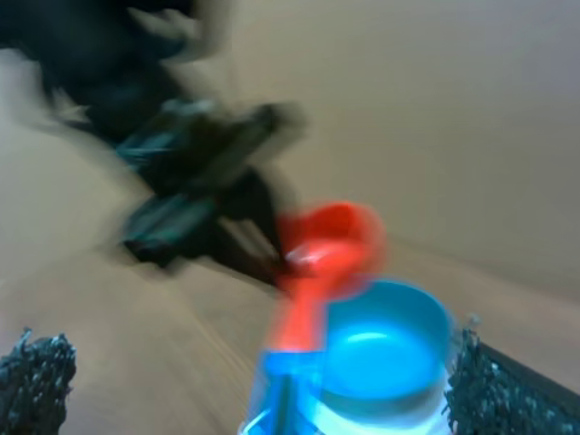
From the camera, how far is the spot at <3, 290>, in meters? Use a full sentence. In this image, the depth of the spot at <3, 290> is roughly 0.859 meters.
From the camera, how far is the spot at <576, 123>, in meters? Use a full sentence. In this image, the depth of the spot at <576, 123> is roughly 0.451 meters.
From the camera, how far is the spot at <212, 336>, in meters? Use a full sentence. In this image, the depth of the spot at <212, 336> is roughly 0.582 meters.
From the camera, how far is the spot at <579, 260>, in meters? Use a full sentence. In this image, the depth of the spot at <579, 260> is roughly 0.511 meters.
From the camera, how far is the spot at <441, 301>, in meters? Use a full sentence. In this image, the depth of the spot at <441, 301> is roughly 0.558 meters.
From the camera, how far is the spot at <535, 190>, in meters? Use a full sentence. In this image, the depth of the spot at <535, 190> is roughly 0.514 meters.
